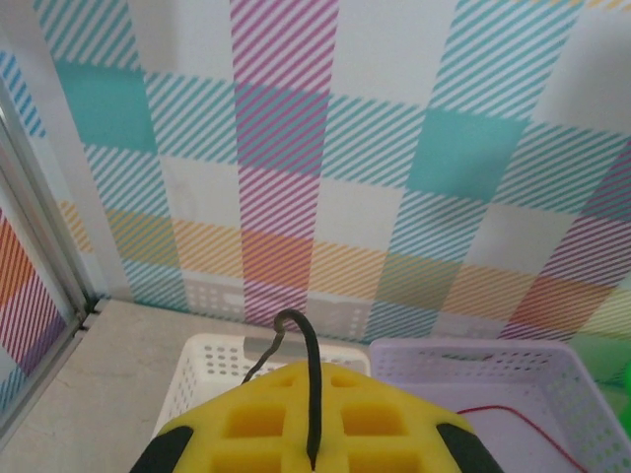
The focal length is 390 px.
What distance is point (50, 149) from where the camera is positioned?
0.43 m

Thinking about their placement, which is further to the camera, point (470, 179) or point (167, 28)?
point (470, 179)

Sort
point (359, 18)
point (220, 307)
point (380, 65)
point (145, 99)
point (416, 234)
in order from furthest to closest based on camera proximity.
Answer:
point (220, 307) → point (416, 234) → point (145, 99) → point (380, 65) → point (359, 18)

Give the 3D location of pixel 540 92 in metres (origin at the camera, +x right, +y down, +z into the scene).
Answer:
(0.191, -0.120, 0.317)

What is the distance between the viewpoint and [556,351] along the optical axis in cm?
46.8

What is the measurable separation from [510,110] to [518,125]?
0.02 m

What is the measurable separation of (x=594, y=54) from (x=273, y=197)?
306 millimetres

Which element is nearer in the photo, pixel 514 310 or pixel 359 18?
pixel 359 18

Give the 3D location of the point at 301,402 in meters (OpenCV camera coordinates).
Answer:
(-0.002, 0.031, 0.072)

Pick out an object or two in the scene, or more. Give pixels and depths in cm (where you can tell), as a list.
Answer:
- plaid wall [295,149]: 38.4 cm
- thin dark cable [313,384]

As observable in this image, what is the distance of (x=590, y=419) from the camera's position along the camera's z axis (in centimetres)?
42.9

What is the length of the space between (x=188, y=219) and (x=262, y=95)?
0.611ft

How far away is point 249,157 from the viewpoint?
0.40 m

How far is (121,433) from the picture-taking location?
17.11 inches

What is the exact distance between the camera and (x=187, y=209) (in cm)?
45.6

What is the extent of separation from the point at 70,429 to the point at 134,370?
89mm

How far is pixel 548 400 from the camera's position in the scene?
0.49 metres

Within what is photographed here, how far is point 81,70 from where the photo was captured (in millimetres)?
363
